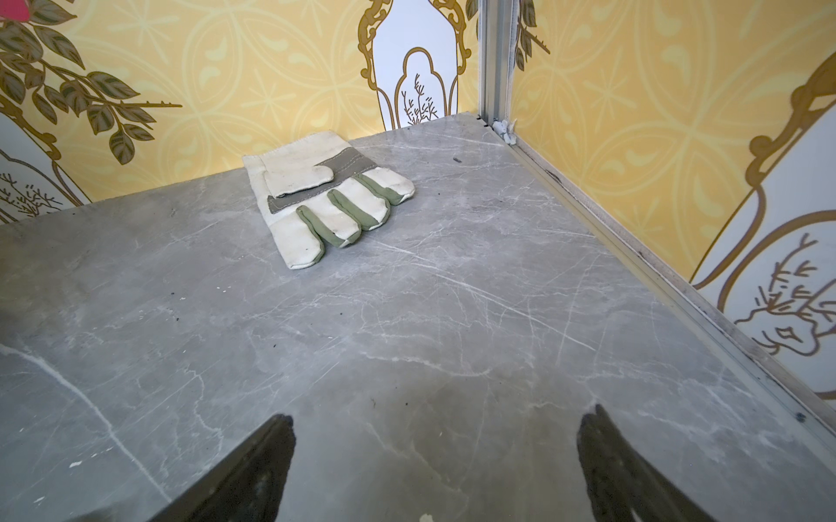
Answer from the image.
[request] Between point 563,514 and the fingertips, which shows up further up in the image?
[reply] The fingertips
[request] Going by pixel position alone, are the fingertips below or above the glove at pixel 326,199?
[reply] Below
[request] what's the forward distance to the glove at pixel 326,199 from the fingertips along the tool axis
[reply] ~249 mm
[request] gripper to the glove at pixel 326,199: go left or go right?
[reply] Left
